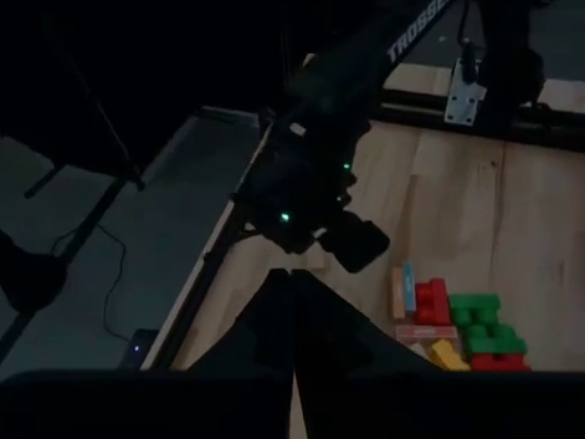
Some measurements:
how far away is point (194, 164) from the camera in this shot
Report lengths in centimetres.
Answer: It's 198.1 cm away.
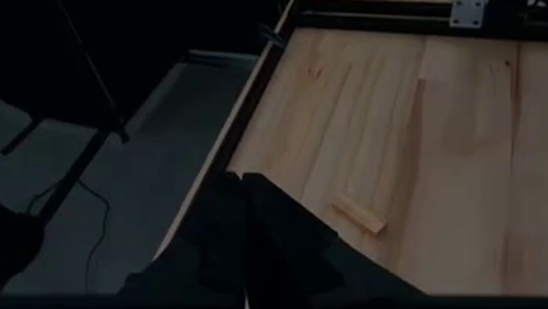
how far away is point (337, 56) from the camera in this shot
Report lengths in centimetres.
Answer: It's 91.9 cm away.
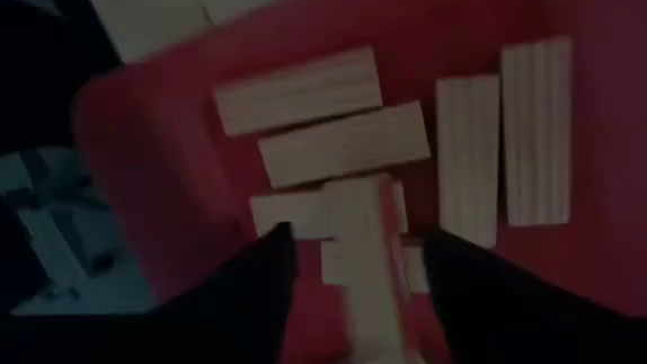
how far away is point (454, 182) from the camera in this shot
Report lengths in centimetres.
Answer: It's 16.1 cm away.
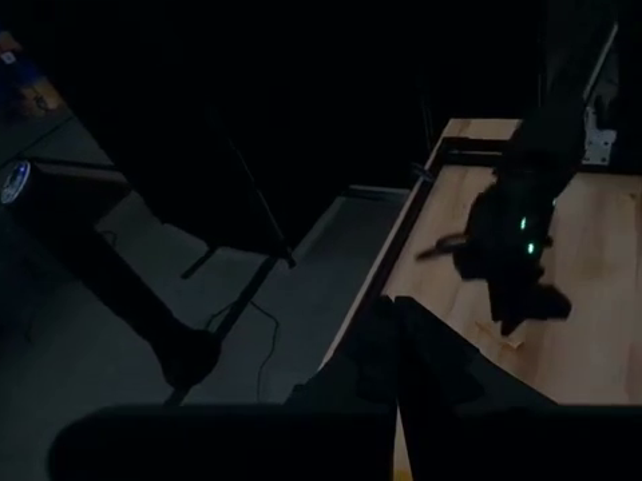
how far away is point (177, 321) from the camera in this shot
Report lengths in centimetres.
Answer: It's 177.8 cm away.
